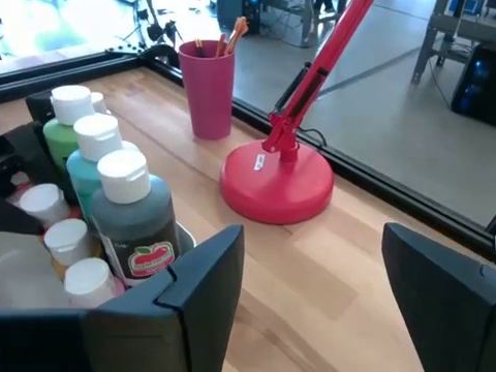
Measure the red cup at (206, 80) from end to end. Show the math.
Real size: about 13.9 cm
Edge pixels: (206, 40), (206, 138)
Size in pixels = 138 - 40 = 98 px
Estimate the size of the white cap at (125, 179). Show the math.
Real size: about 3.3 cm
Edge pixels: (118, 150), (131, 202)
Size in pixels = sqrt((131 - 118)^2 + (202 - 150)^2) = 54 px
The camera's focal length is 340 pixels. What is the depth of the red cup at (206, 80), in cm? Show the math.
Distance = focal length * real size / size in pixels = 340 * 13.9 / 98 = 48.2 cm
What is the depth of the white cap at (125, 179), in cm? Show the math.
Distance = focal length * real size / size in pixels = 340 * 3.3 / 54 = 20.8 cm
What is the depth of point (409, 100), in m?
2.583
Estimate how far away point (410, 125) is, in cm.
229.7
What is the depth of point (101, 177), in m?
0.196
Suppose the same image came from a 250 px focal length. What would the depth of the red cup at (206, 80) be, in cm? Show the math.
Distance = focal length * real size / size in pixels = 250 * 13.9 / 98 = 35.5 cm
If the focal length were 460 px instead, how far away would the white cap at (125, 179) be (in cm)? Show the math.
Distance = focal length * real size / size in pixels = 460 * 3.3 / 54 = 28.1 cm
